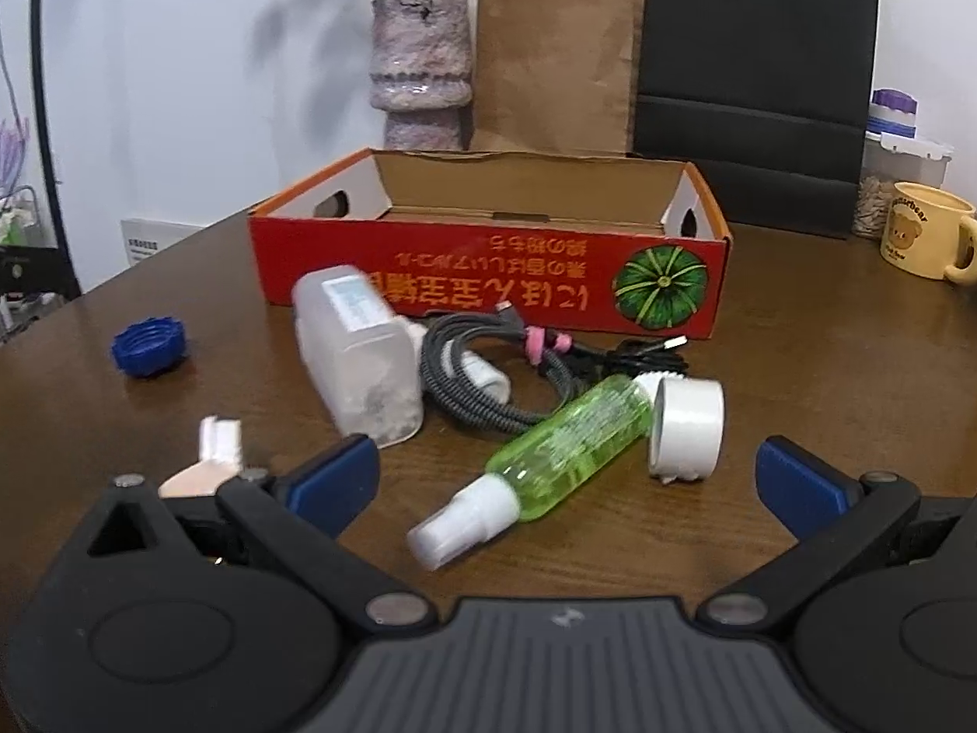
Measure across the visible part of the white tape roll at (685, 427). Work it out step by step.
Actual size: about 4.7 cm
Edge pixels: (681, 481), (693, 378)
Apparent size = sqrt((693 - 681)^2 + (481 - 378)^2) = 104 px
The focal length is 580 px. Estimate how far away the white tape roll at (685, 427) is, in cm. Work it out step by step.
Distance = focal length * actual size / apparent size = 580 * 4.7 / 104 = 26.2 cm
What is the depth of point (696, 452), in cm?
24.1
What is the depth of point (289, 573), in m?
0.062
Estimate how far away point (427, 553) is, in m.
0.198
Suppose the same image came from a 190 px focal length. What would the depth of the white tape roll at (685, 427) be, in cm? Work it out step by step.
Distance = focal length * actual size / apparent size = 190 * 4.7 / 104 = 8.6 cm
